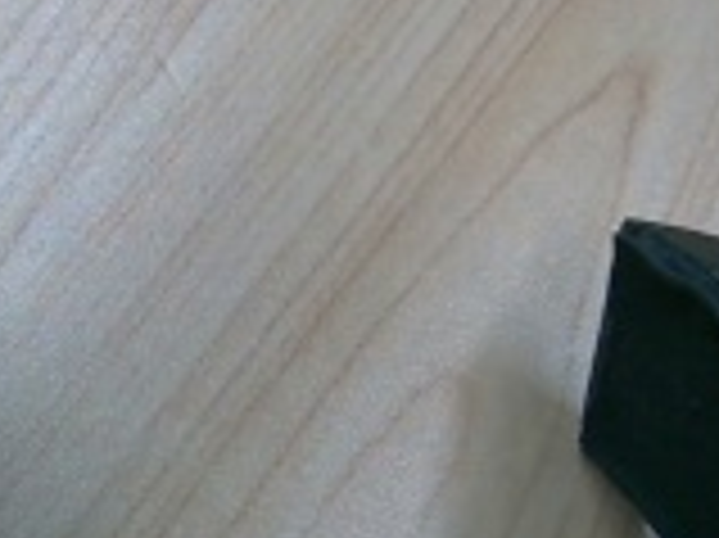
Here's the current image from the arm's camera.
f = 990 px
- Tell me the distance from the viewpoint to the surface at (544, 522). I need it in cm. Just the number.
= 10.4
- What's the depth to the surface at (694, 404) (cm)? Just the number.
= 8.6
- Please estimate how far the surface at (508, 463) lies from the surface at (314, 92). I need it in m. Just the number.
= 0.049
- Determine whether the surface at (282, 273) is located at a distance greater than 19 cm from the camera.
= no
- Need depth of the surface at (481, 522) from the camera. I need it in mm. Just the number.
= 102
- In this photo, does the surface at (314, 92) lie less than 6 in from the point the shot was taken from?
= yes
